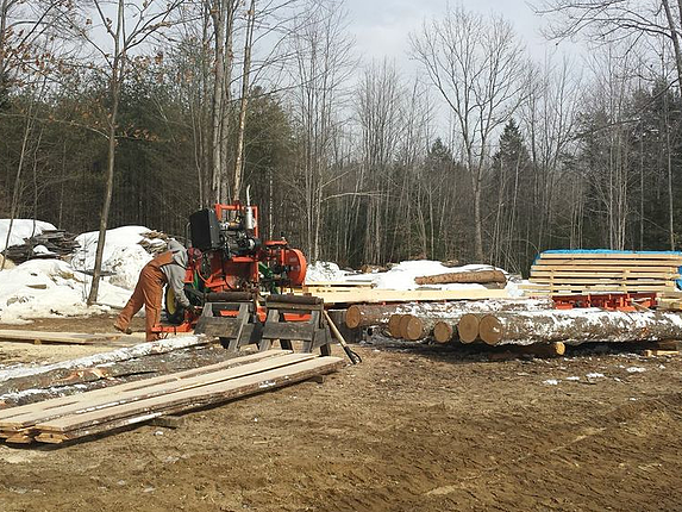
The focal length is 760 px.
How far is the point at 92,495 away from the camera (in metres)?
4.51

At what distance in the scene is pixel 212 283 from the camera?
12.0 meters

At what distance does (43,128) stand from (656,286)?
20.5m

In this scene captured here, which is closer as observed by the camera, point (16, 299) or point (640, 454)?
point (640, 454)

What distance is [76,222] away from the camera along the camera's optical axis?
1273 inches

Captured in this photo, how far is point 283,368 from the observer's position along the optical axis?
8.29 m

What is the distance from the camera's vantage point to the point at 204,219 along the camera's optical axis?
11384mm

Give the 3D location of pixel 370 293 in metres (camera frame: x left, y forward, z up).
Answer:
(-0.49, 12.68, -0.63)

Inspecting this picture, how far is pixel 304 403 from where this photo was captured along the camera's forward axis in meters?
7.51

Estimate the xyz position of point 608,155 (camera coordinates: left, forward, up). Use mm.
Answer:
(-12839, 36697, 4824)

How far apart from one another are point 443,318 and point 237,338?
10.3 feet

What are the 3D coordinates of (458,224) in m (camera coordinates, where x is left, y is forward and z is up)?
(-6.38, 41.29, 1.71)

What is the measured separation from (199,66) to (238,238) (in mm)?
12717

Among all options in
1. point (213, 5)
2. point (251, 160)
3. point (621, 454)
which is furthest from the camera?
point (251, 160)

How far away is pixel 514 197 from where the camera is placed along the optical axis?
43296 mm

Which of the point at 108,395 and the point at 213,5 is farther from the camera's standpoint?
the point at 213,5

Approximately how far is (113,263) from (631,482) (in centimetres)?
1931

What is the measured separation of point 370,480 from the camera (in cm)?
499

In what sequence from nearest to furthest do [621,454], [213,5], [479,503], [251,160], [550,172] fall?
[479,503] → [621,454] → [213,5] → [251,160] → [550,172]

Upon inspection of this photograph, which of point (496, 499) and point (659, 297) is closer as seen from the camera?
point (496, 499)

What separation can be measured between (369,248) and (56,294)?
20528 mm

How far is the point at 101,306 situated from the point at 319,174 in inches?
566

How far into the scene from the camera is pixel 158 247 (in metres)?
23.5
